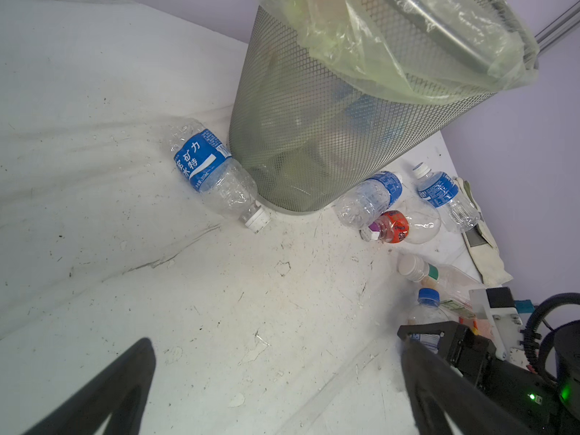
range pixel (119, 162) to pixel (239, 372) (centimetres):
28.7
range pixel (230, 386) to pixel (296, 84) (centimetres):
30.2
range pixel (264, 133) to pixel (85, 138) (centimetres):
23.1
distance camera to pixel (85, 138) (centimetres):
30.0
